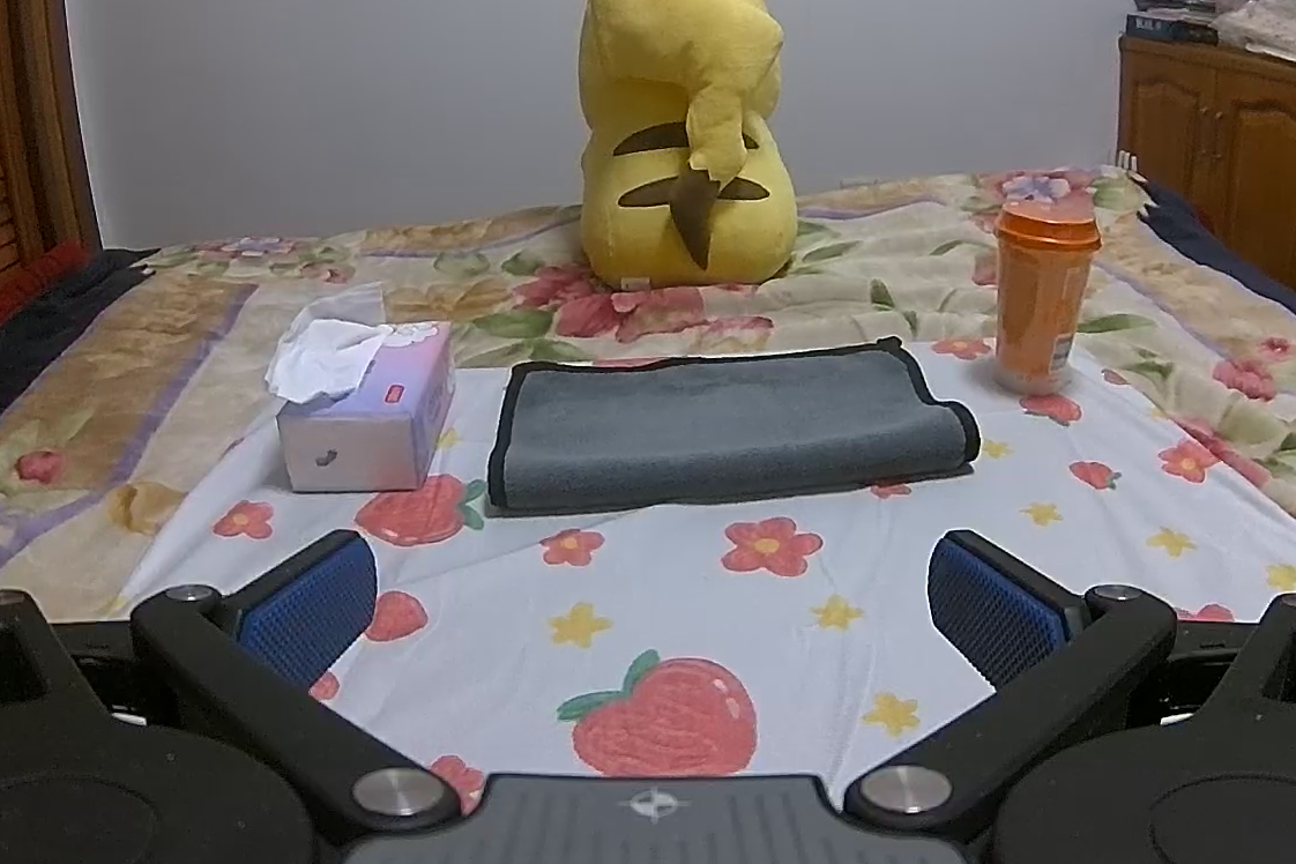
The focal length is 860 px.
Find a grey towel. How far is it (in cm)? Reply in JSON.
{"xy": [725, 431], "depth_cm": 54.1}
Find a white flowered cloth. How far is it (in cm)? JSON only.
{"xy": [650, 581], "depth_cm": 42.6}
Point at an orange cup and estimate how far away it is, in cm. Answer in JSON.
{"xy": [1043, 290], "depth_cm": 57.3}
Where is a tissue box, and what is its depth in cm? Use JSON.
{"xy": [366, 407], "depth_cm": 49.8}
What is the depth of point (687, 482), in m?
0.493
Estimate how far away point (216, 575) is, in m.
0.419
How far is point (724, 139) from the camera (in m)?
0.822
